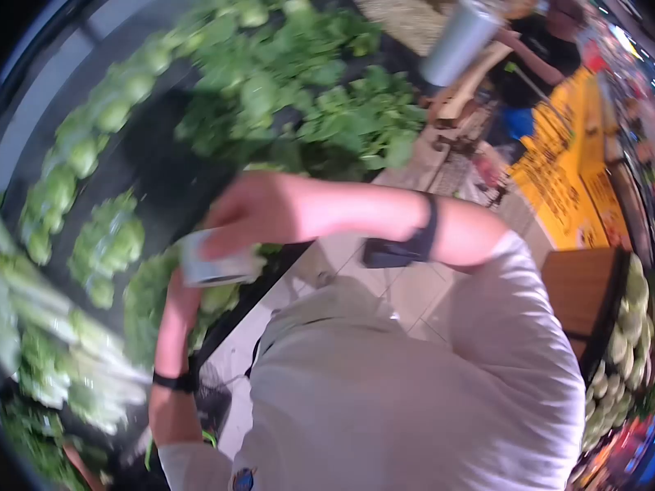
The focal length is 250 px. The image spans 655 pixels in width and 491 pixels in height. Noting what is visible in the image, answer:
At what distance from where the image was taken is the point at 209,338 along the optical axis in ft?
2.271

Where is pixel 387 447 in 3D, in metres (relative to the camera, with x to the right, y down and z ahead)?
(0.048, 0.168, 0.155)

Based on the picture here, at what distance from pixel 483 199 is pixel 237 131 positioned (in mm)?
1257

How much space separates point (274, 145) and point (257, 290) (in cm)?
41.4

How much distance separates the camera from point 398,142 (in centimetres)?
74.5

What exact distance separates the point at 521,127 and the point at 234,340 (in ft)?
6.915

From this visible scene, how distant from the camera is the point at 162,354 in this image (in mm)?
301

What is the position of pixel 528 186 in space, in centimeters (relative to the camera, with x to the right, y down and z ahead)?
(139.8, -43.3, 131.8)

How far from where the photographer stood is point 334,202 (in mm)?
202

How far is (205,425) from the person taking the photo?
954 millimetres

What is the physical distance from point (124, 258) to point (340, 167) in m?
0.655

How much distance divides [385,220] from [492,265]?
14.1 centimetres

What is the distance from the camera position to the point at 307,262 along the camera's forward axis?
1.453 metres

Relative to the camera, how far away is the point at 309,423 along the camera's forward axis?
0.708ft

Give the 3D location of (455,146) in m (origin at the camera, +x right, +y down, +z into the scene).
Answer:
(0.702, -0.559, 1.199)

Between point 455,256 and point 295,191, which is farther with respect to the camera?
point 455,256

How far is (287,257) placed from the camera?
2.579ft

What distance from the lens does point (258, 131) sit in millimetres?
535

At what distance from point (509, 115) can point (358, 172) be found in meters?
0.991
